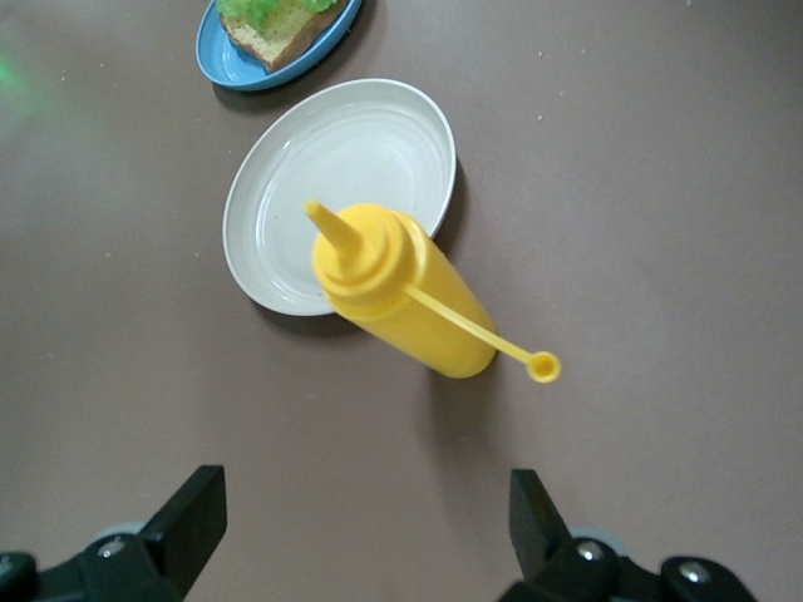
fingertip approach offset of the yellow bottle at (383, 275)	0.014 m
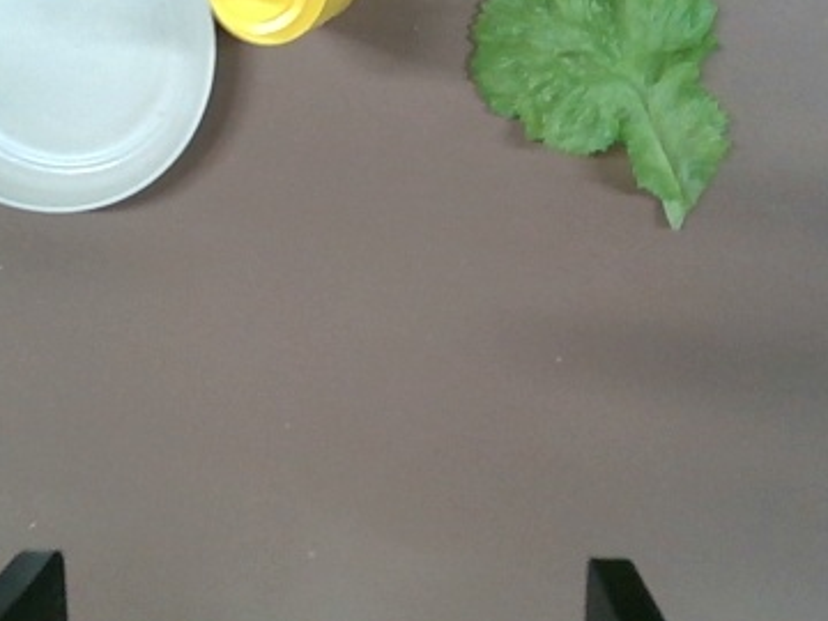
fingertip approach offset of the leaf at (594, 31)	0.307 m
